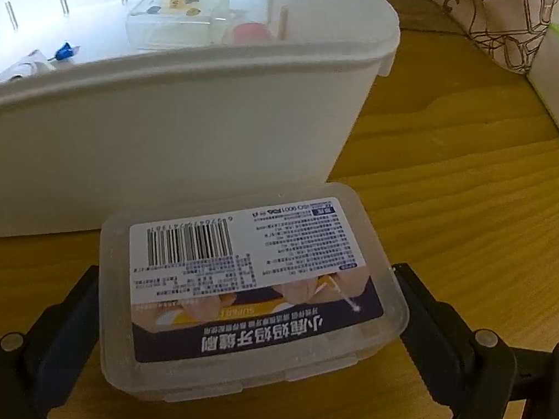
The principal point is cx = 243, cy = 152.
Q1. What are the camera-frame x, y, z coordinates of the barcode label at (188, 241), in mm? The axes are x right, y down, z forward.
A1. (-19, 21, 101)

